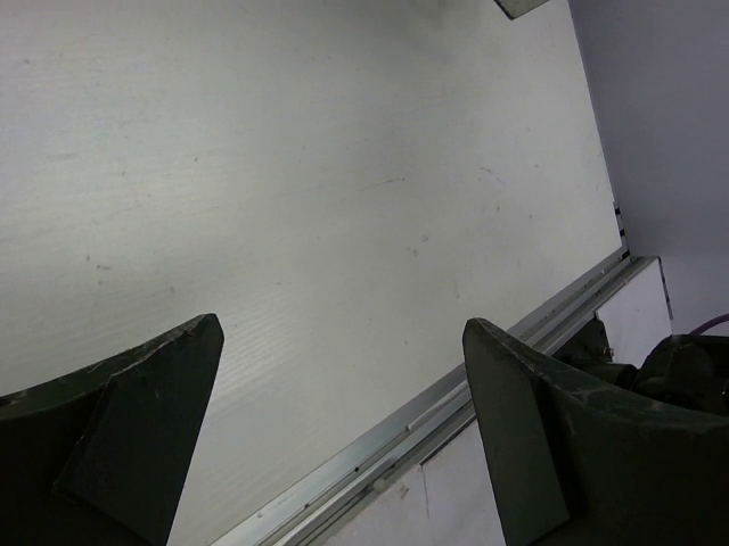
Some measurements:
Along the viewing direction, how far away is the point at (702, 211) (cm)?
55
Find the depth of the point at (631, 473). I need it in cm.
6
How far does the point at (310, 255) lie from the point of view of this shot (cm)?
28
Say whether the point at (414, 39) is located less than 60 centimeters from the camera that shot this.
yes
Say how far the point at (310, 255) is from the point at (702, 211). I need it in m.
0.53
